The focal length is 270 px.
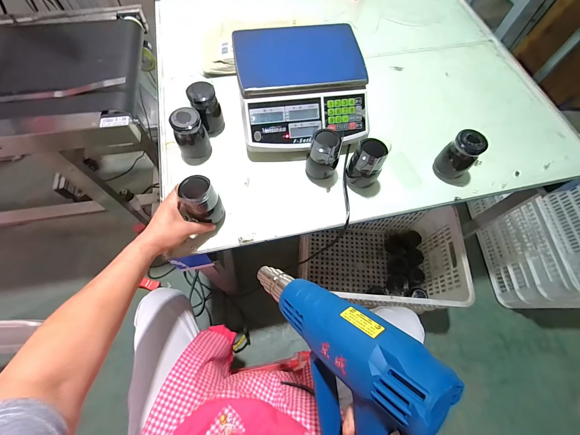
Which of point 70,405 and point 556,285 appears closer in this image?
point 70,405

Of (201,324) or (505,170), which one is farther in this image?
(201,324)

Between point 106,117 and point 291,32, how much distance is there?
44.0 cm

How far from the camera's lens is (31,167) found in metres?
1.41

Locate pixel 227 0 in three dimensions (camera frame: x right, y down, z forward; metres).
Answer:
(-0.210, -0.727, 0.908)

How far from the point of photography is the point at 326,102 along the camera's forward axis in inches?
22.47

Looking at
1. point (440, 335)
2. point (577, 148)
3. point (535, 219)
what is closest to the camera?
point (577, 148)

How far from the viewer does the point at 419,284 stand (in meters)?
1.07

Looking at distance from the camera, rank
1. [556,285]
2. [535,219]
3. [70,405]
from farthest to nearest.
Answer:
[535,219] → [556,285] → [70,405]

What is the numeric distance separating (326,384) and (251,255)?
74.1 cm

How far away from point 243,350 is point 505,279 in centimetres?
105.7

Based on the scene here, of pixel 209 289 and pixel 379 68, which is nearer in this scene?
pixel 379 68

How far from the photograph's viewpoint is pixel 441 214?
3.336 feet

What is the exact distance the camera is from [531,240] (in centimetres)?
98.7

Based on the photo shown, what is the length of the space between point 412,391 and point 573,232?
1601mm

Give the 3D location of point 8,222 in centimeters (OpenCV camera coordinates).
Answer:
(-128.0, 2.1, 123.2)

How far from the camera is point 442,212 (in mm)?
1013

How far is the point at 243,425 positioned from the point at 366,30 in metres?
1.06

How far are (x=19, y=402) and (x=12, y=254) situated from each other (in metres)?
1.31

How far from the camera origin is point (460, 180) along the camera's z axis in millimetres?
609

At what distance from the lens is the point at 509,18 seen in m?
1.03

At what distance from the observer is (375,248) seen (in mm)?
1186

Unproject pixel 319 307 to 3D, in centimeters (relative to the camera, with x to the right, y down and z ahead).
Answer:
(3.1, 9.6, 28.9)
